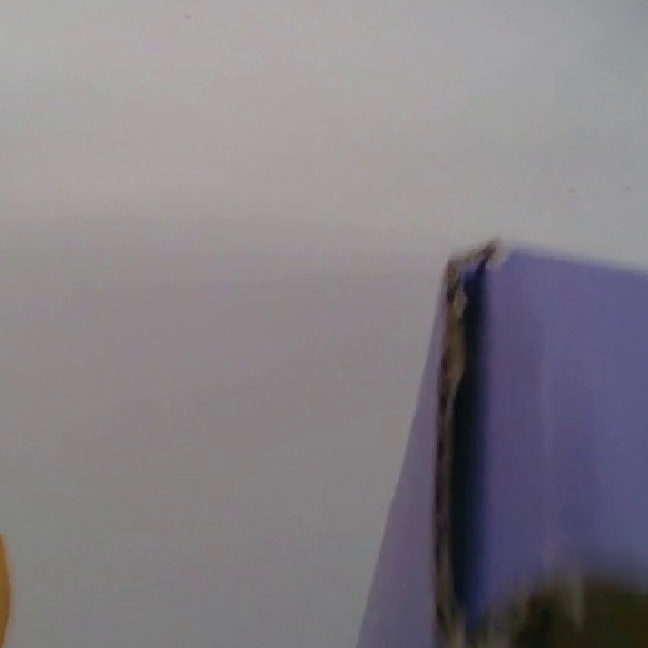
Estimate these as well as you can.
Question: Check whether the box @ (503, 608) sits less than 2 centimeters away from the jaw tips.
A: No B: Yes
Answer: A

